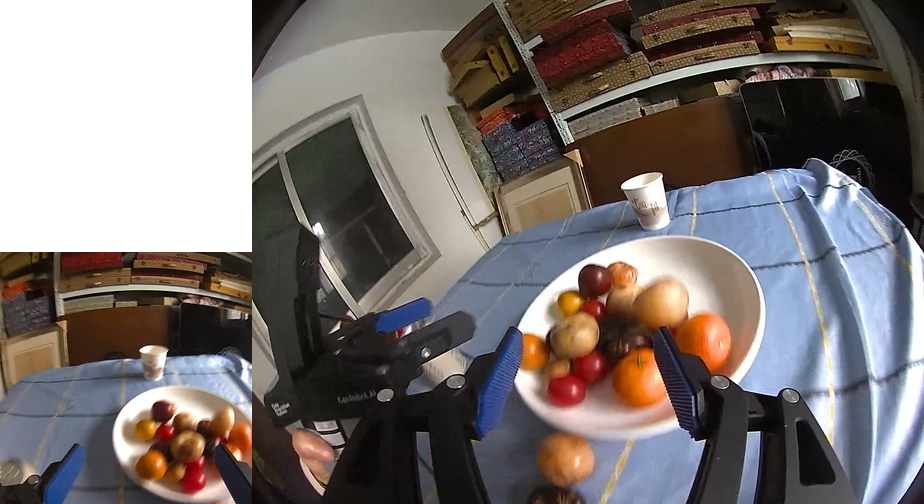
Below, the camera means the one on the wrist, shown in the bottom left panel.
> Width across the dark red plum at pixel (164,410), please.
About 4.0 centimetres.
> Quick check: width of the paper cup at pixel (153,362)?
About 6.5 centimetres.
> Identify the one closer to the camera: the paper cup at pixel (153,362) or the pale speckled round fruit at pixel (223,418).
The pale speckled round fruit.
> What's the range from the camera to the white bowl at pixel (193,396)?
About 35.1 centimetres.
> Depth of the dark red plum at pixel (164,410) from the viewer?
About 26.2 centimetres.
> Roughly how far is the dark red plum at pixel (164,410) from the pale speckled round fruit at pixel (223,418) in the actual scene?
About 9.7 centimetres.
